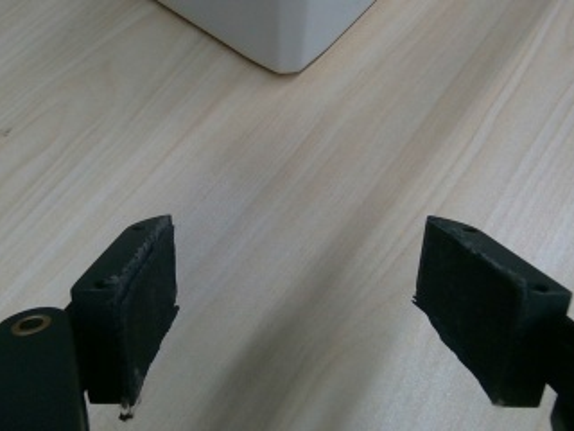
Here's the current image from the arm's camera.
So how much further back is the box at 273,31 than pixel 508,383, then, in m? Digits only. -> 0.086
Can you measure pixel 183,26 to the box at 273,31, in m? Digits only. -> 0.069
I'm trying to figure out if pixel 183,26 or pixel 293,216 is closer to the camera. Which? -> pixel 293,216
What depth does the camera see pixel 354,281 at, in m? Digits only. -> 0.160
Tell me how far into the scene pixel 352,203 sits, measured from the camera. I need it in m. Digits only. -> 0.171
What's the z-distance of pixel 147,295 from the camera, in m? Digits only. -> 0.078
